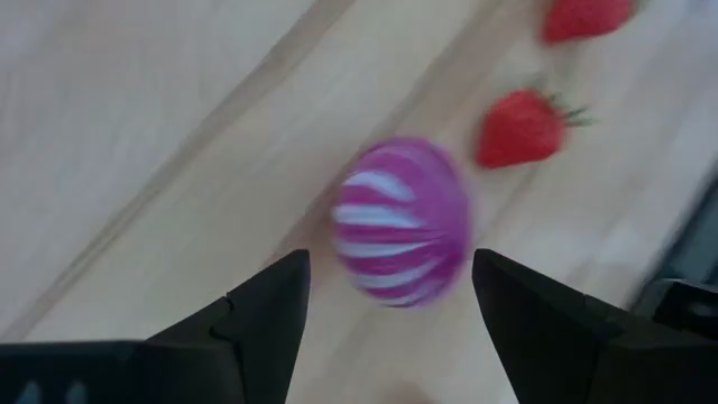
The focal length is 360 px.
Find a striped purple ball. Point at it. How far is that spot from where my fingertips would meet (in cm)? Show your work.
Where the fingertips would meet: at (395, 268), depth ≈ 11.0 cm
Striped purple ball: at (399, 220), depth ≈ 10.3 cm
Ahead = object depth - fingertip depth = 10.3 - 11.0 = -0.7 cm
Right of the fingertips ≈ 0.1 cm
Down from the fingertips ≈ -1.5 cm
Straight-line distance = √(ahead² + right² + down²) = √((-0.7)² + 0.1² + (-1.5)²) = 1.7 cm
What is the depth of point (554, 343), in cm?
6.9
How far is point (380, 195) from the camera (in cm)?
10.5
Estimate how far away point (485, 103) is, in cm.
16.2
